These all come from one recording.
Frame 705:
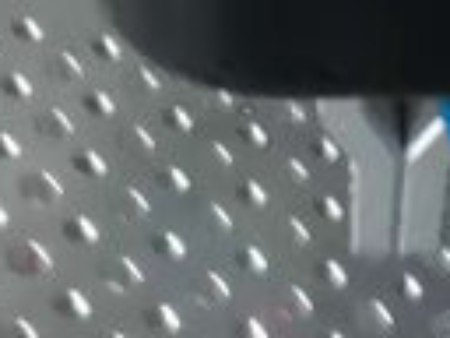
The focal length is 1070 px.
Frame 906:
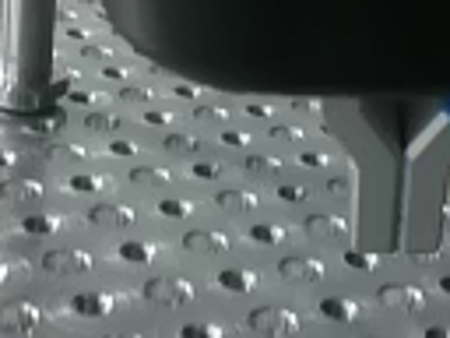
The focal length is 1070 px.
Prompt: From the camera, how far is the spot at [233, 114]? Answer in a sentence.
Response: The spot at [233, 114] is at a depth of 27 cm.

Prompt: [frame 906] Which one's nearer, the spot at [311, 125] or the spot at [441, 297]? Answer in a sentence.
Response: In the comparison between the spot at [311, 125] and the spot at [441, 297], the closer to the camera is the spot at [441, 297].

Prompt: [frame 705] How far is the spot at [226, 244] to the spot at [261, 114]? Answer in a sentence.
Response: The spot at [261, 114] lies at a distance from the spot at [226, 244] of about 5 cm.

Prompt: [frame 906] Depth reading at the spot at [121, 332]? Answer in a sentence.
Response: From the lens, the spot at [121, 332] is about 18 cm away.

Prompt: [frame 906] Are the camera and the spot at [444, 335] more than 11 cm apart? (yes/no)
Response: Yes.

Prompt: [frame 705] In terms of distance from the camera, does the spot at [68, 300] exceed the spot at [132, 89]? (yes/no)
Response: No.

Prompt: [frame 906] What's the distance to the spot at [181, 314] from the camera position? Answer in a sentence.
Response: The distance from the camera to the spot at [181, 314] comes out to 19 cm.

